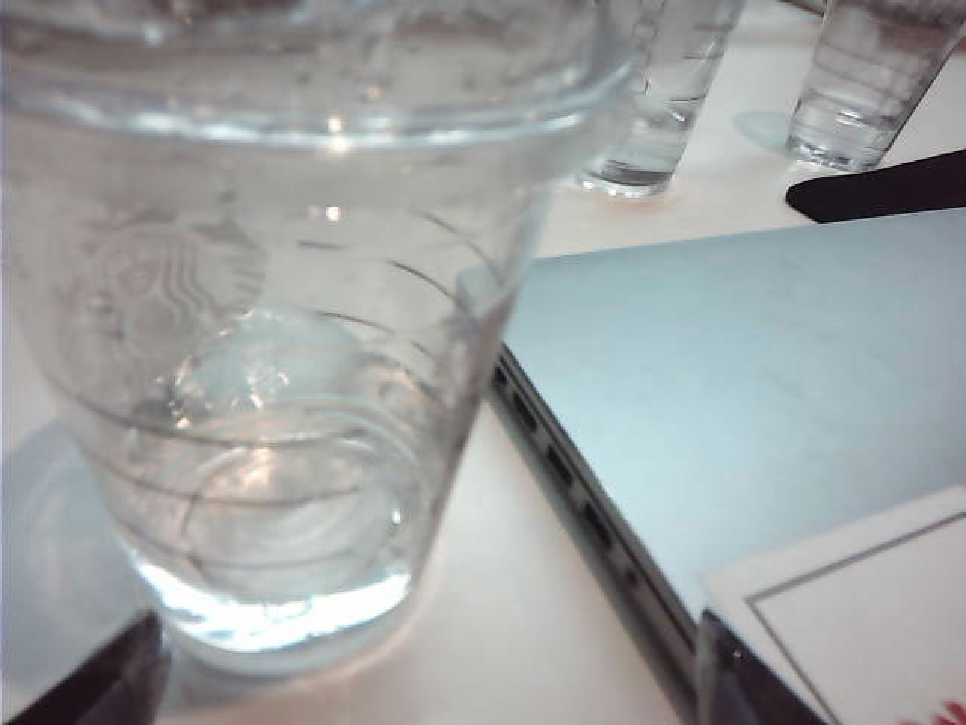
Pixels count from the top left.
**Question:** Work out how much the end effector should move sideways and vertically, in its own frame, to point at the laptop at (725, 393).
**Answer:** right by 0.078 m; down by 0.030 m

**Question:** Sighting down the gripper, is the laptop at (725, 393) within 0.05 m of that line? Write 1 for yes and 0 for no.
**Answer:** 0

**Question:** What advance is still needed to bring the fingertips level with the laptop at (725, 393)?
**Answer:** roughly 0.116 m

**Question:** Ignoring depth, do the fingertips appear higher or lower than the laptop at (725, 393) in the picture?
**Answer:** lower

